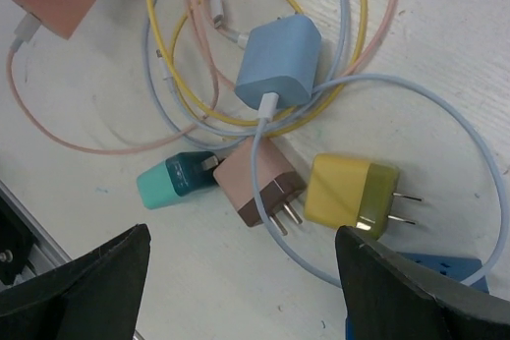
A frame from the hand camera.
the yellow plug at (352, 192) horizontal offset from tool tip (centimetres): 5.8 to the right
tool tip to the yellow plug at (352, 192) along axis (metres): 0.050
